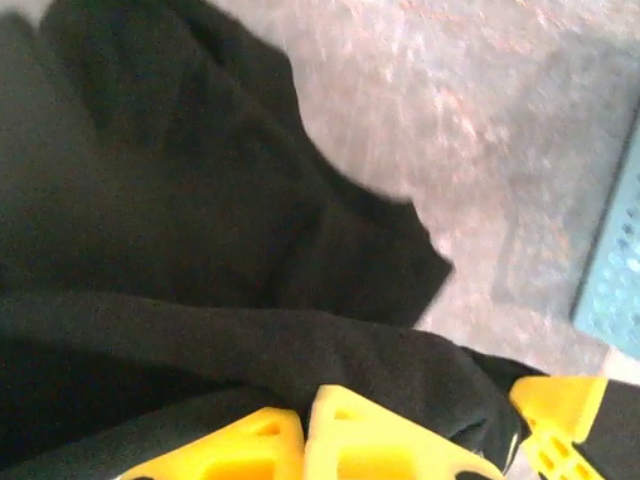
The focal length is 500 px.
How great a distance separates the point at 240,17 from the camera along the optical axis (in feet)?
0.709

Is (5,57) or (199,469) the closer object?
(199,469)

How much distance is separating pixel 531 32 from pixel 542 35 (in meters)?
0.013

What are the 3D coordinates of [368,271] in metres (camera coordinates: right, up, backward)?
(0.029, -0.019, -0.297)

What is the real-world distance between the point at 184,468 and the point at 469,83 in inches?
11.82

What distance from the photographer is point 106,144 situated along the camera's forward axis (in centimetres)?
18.7

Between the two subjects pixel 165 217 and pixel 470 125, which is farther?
pixel 470 125

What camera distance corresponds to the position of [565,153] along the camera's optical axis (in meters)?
0.401

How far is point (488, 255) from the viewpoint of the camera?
0.380 metres

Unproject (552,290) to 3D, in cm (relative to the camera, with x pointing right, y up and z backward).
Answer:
(21.0, -4.6, -45.6)

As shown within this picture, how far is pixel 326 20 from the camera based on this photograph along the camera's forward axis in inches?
9.52

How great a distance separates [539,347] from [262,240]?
0.342 meters

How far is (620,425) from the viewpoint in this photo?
0.206m

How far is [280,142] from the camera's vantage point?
0.236 meters

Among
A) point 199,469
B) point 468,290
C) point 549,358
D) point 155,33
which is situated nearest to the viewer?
point 199,469

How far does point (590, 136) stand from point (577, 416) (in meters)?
0.284

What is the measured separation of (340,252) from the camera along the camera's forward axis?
11.05 inches

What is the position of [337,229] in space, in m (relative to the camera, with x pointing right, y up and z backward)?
(0.009, 0.006, -0.274)

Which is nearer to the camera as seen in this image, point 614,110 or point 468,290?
point 468,290

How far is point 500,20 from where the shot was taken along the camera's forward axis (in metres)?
0.313

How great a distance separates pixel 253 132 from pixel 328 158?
0.174 ft

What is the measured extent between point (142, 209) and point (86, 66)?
59 mm

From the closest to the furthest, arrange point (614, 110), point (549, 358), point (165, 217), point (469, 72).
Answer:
point (165, 217) < point (469, 72) < point (614, 110) < point (549, 358)
